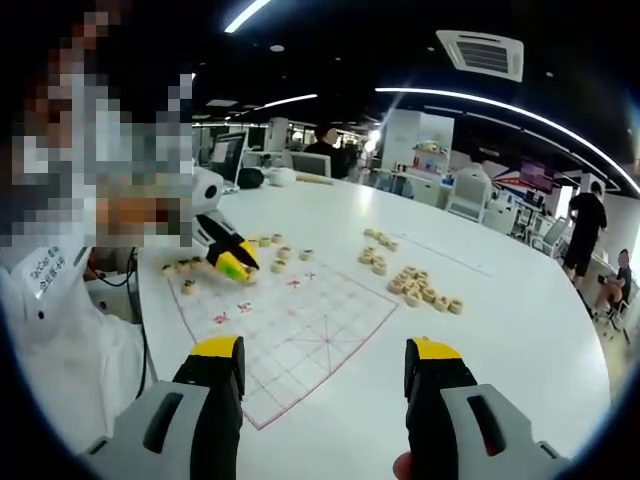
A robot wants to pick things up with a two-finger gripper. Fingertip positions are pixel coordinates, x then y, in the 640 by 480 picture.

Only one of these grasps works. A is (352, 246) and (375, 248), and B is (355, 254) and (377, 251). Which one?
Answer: B

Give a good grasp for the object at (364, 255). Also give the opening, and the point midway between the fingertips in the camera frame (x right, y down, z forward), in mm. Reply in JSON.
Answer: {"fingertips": [[361, 251], [385, 274]], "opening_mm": 90, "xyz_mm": [93, 40, 399]}

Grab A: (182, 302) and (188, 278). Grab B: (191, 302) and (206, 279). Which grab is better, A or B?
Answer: A

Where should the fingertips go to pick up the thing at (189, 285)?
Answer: [[191, 279], [193, 299]]

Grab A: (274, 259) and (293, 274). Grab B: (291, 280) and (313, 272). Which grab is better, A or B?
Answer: A

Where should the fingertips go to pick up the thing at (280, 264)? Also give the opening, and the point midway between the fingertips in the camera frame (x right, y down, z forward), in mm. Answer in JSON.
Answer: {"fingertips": [[266, 268], [292, 268]], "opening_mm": 45, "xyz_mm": [-76, 46, 346]}

